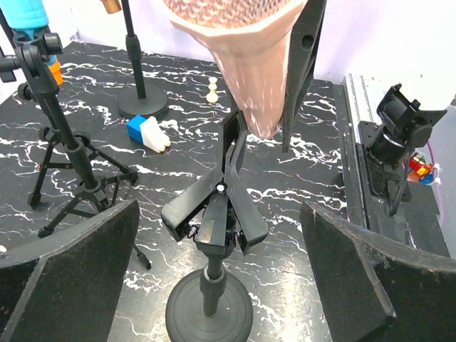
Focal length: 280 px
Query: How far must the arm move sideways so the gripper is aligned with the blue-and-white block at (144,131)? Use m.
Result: left 0.14
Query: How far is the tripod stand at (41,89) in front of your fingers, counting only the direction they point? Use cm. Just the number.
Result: 12
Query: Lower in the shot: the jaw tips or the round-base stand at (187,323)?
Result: the round-base stand at (187,323)
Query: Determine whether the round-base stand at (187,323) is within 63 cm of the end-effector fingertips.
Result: yes
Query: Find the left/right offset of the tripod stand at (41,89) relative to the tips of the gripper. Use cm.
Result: left 15
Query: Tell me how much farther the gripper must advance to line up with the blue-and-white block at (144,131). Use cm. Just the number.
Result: 29
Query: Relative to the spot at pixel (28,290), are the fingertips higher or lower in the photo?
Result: higher
